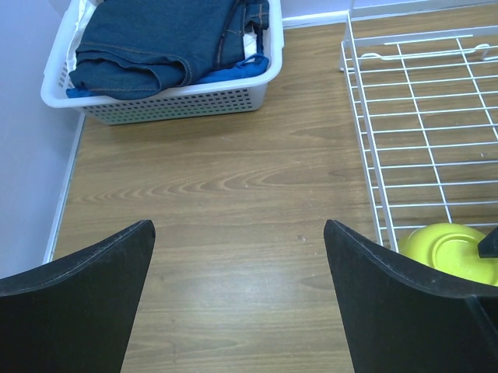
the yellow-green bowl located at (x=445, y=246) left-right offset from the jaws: right: 0.189 m
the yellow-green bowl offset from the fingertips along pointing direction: 0.060 m
